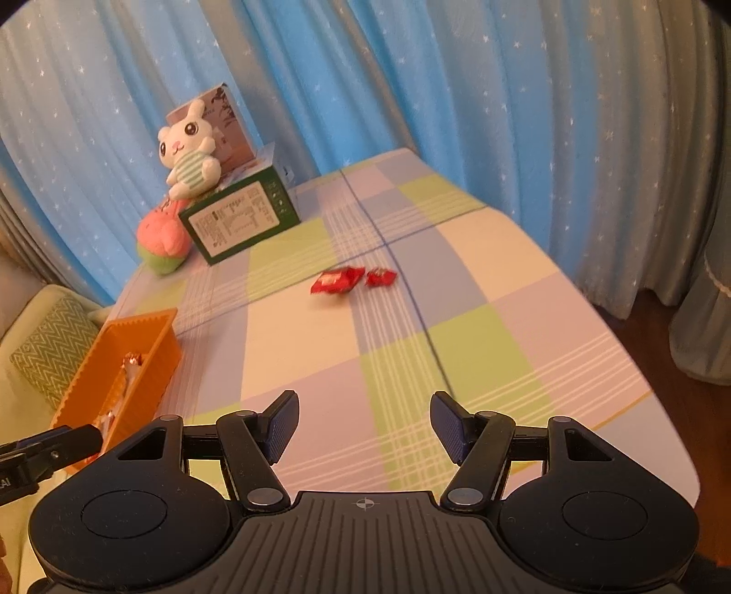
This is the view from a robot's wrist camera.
Input: What is the depth value of the spot at pixel (449, 265), in inches? A rough figure will do. Spell it out.
Output: sixteen inches
Input: how much further back is the spot at pixel (254, 325) compared to the spot at pixel (148, 453)
Use inches. A rough figure will do. Spell it out.
Output: fifteen inches
Input: Which is closer to where the photo was taken from, the spot at pixel (387, 123) or the spot at pixel (108, 181)?
Output: the spot at pixel (387, 123)
Input: What's nearer the camera in this picture, the spot at pixel (490, 256) or the spot at pixel (484, 206)?
Output: the spot at pixel (490, 256)
